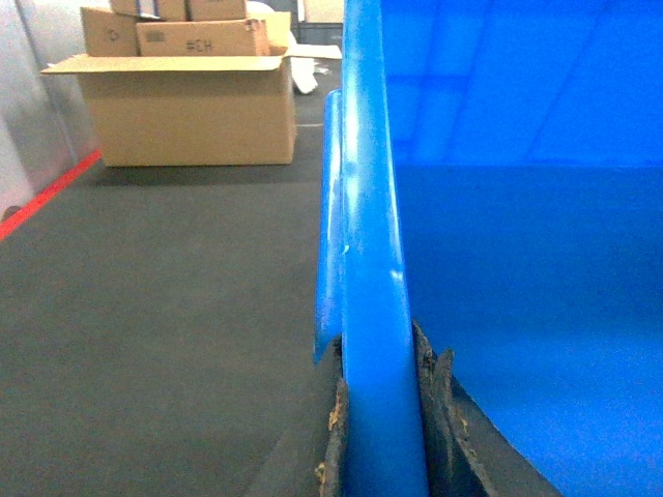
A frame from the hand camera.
**Question:** Suppose the box at <208, 36> gets flicked horizontally so it crosses the whole picture before leaving. Does it go left or right?
**Answer:** Right

**Question:** Which side edge, right or left, could the red strip at <65, 180> reach with the shorter sideways trip?
**Answer:** Left

**Question:** Left or right: which direction should I push the red strip at <65, 180> to close its gap with the photo's centre line?
**Answer:** Right

